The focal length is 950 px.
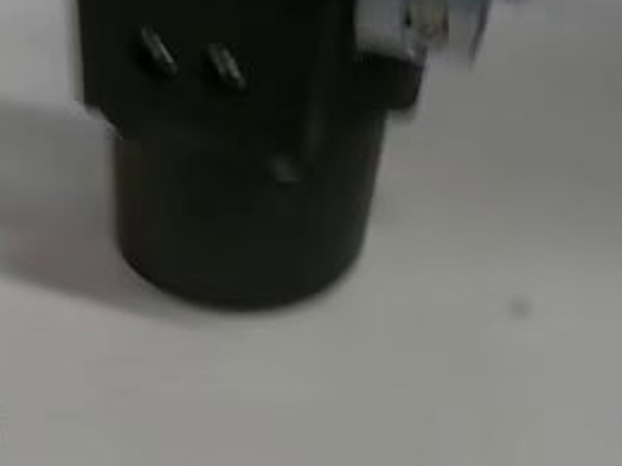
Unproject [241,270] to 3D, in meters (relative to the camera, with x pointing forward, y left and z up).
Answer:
(0.159, 0.012, -0.006)

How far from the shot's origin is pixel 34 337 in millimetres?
155

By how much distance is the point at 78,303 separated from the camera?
163mm

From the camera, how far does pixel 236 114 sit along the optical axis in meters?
0.136

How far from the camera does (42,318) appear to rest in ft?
0.522

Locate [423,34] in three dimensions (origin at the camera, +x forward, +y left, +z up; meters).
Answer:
(0.130, -0.015, 0.026)

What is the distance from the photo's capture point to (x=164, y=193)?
0.153m

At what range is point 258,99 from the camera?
0.134m

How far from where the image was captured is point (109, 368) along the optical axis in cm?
15.2

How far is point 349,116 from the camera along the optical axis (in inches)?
5.66

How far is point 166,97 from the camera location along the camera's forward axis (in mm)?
138
